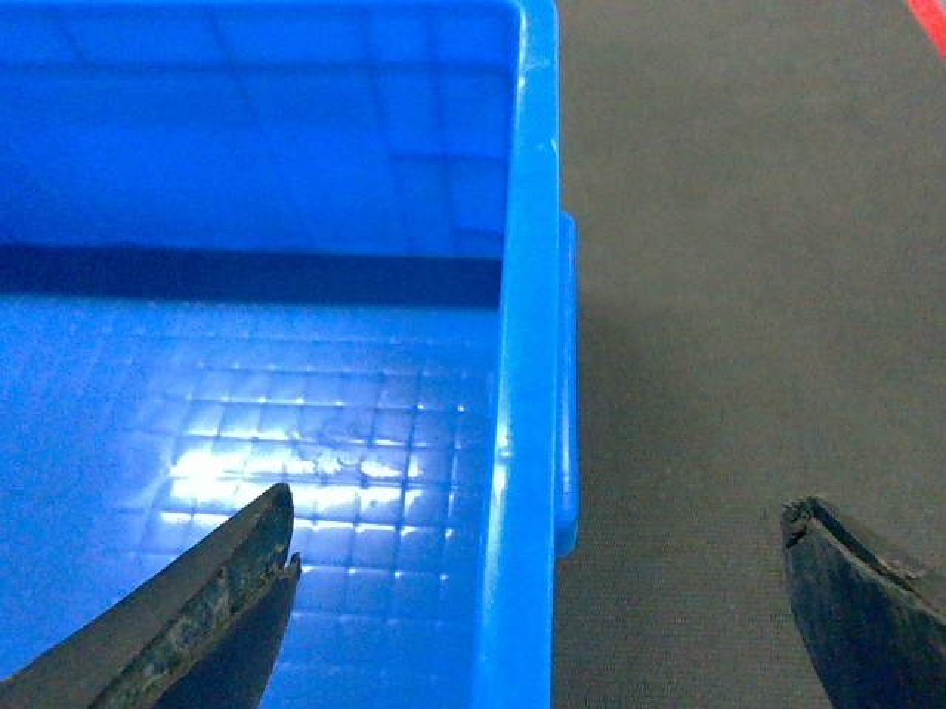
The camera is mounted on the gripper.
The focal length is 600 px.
The small blue bin located at [287, 240] is positioned to the gripper's left.
The distance from the camera to the small blue bin located at [287, 240] is 14.5 inches.
